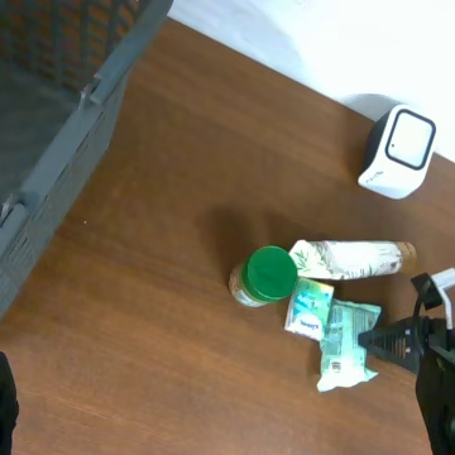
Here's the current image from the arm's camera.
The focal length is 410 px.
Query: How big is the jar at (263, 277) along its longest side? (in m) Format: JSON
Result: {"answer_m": 0.094}
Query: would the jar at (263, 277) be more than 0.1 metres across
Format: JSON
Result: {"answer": false}
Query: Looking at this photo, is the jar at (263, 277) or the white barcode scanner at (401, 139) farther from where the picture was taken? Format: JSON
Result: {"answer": "white barcode scanner"}
